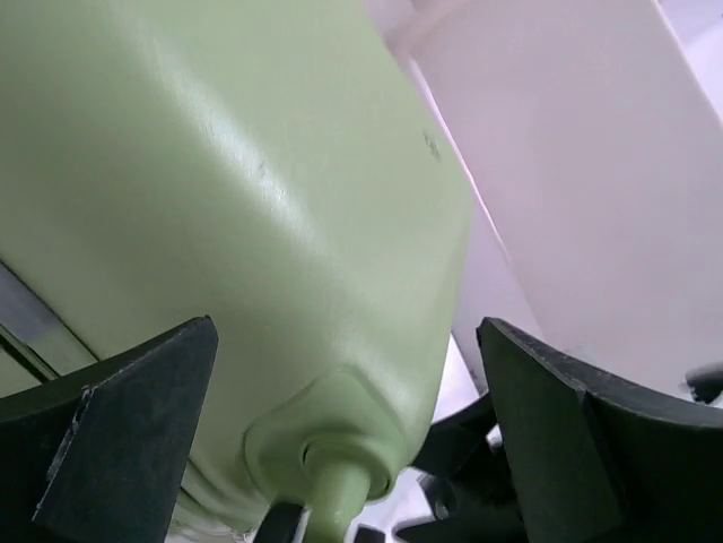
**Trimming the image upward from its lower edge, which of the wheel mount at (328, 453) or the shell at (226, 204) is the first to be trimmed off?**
the wheel mount

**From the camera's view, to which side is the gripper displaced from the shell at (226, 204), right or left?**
right

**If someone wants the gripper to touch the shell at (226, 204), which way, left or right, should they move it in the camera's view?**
left

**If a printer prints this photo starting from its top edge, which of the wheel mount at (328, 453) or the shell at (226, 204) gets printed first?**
the shell

